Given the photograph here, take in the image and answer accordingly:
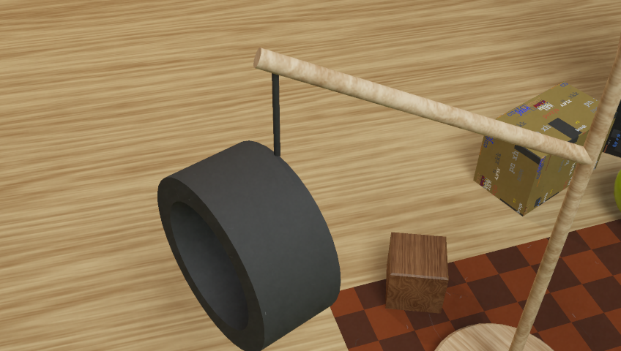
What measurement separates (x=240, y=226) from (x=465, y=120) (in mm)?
125

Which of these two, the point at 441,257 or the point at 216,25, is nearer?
the point at 441,257

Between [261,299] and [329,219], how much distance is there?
0.370 meters

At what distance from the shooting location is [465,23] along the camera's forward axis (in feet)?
3.210

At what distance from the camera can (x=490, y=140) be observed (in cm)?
69.3

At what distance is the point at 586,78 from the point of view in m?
0.882

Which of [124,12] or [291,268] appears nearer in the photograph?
[291,268]

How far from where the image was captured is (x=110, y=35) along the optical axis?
941 millimetres

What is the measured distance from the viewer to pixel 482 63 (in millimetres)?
903

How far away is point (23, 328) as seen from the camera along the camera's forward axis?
0.596 m

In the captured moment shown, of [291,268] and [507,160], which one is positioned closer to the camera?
[291,268]

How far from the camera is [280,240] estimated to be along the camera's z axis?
1.091 feet

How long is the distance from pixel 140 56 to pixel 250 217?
0.629 meters

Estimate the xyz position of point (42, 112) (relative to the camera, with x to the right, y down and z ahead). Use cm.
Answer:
(-31.2, -7.3, 81.5)

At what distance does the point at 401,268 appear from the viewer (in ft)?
1.925

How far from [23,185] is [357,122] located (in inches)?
14.54

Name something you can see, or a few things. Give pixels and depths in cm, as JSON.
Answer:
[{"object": "block", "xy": [417, 273], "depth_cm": 58.3}]

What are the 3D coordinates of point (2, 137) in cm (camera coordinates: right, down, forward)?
(-34.4, -4.3, 78.1)
